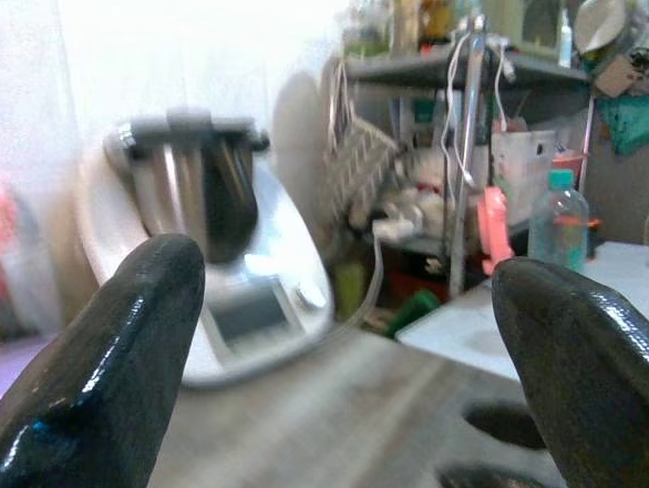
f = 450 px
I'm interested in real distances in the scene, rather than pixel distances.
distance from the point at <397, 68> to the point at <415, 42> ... 0.086 m.
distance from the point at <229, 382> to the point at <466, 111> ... 0.567 m.
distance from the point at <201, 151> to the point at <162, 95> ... 0.261 m.
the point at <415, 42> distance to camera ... 0.924 m.
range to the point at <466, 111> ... 0.756 m.
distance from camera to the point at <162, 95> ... 0.744 m.
